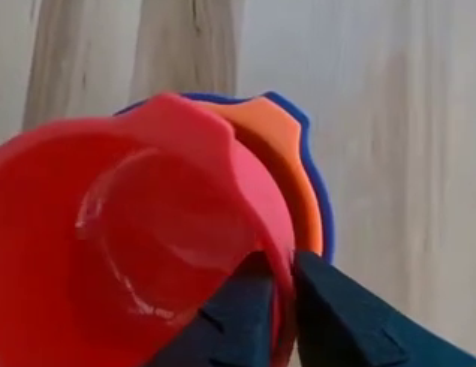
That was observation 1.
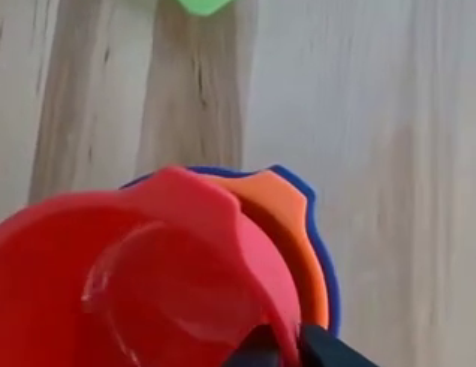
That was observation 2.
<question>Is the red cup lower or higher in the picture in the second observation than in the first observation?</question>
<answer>lower</answer>
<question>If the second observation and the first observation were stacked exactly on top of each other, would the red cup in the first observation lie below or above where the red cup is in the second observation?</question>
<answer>above</answer>
